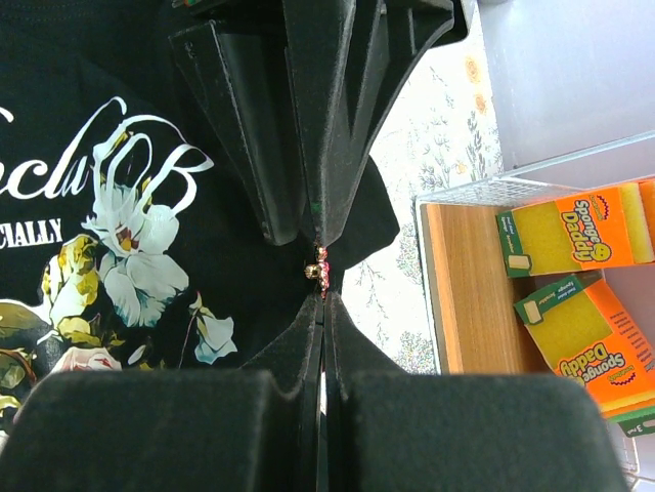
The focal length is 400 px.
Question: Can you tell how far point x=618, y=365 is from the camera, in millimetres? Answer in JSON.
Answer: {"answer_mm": 355}

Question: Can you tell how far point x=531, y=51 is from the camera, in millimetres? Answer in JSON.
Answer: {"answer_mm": 474}

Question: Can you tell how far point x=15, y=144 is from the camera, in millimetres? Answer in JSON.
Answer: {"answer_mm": 185}

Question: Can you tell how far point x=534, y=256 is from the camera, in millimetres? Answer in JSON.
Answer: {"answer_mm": 408}

